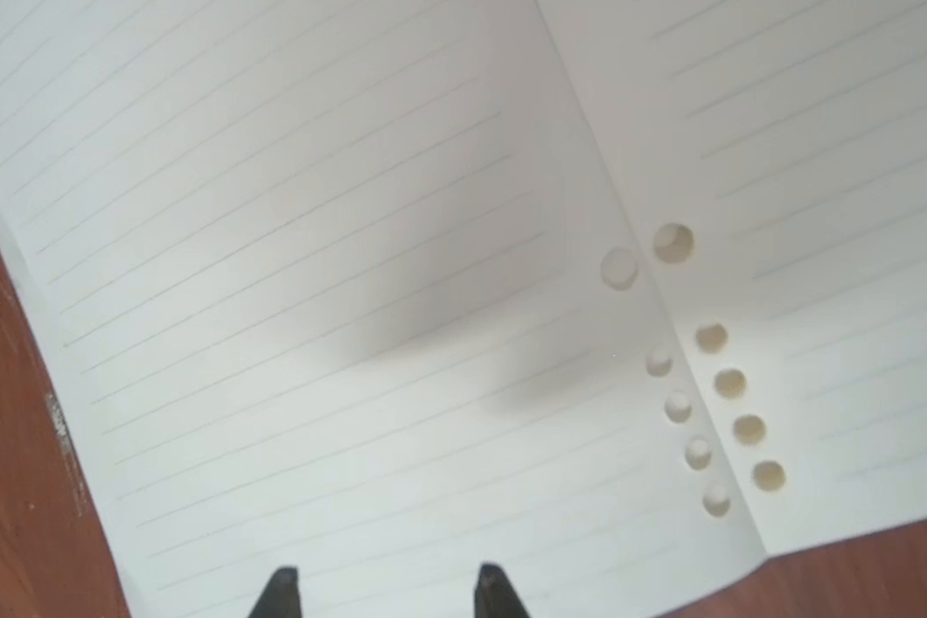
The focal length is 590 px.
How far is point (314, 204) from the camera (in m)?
0.140
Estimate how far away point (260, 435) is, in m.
0.150
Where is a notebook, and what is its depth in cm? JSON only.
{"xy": [616, 158], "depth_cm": 12.4}
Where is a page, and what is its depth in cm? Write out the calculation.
Pixel: (221, 12)
Edges: (26, 311), (577, 106)
Apparent size = √((577 − 26)² + (311 − 106)²) = 588 px
Actual size ≈ 15.1 cm
Depth = focal length × actual size ÷ apparent size = 590 × 15.1 ÷ 588 = 15.2 cm
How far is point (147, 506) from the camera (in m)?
0.159
